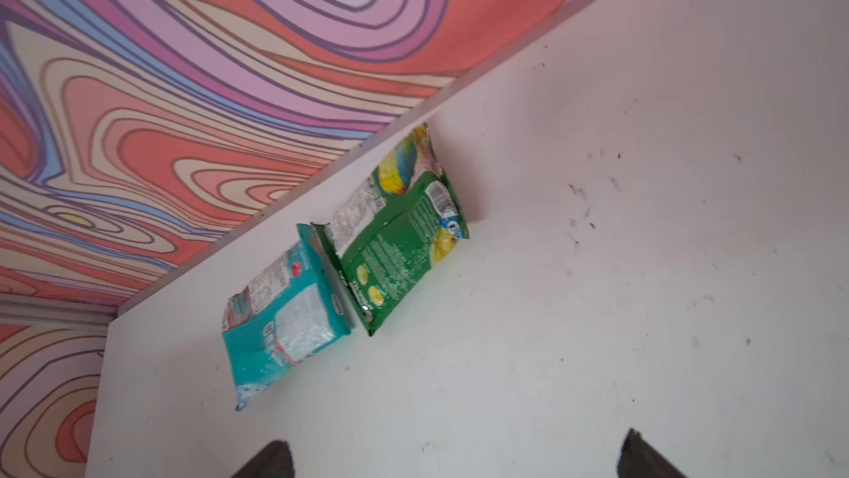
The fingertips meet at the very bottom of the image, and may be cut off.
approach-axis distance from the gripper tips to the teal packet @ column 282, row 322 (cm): 22.8
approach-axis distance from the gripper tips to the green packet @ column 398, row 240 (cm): 22.0
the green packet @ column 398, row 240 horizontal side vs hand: left
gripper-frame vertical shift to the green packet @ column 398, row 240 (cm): 3.5 down
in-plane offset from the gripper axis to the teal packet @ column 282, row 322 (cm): 17.6 left; 12.3 down
